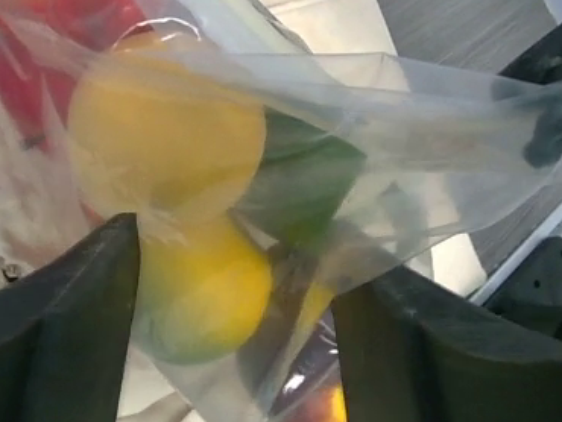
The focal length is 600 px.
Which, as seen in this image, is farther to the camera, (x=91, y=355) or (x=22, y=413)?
(x=91, y=355)

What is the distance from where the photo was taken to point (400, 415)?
0.233 ft

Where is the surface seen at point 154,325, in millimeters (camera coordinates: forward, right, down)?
(137, -29, 26)

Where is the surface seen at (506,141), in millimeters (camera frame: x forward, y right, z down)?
(85, 32, -10)

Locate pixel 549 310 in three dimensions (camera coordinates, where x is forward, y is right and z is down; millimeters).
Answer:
(426, 183, 67)

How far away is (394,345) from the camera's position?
0.246 ft

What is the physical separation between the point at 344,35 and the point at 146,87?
28.9cm

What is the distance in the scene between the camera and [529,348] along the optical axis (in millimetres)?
74

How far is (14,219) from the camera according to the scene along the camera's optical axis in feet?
0.88

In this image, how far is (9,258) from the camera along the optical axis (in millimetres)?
266

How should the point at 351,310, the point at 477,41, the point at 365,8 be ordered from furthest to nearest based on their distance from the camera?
the point at 477,41
the point at 365,8
the point at 351,310

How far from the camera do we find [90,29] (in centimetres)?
13.9

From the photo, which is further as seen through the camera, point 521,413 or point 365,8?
point 365,8

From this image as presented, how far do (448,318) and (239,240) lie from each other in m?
0.05

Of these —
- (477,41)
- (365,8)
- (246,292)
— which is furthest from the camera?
(477,41)

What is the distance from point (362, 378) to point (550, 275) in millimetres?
437

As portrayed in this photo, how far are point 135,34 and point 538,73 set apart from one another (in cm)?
8.7

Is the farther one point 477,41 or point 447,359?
point 477,41

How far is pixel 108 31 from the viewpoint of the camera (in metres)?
0.14

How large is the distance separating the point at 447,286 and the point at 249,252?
30.7 cm

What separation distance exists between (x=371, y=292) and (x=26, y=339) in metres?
0.05

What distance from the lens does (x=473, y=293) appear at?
1.486 ft

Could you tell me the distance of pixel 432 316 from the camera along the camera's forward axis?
8.9 cm
